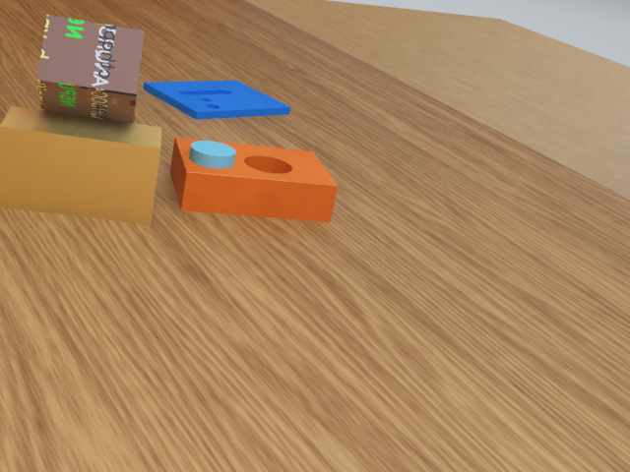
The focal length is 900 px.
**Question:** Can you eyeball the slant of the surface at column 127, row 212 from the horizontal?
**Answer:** 90°

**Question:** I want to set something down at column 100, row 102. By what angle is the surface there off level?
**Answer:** 40°

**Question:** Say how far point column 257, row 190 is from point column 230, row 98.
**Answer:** 29.6 centimeters

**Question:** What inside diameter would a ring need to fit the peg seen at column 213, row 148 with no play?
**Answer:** 3.5 centimeters

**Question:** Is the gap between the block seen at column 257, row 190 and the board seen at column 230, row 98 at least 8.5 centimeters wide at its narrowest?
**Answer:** Yes

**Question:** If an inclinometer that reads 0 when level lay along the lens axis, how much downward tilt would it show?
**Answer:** 23°

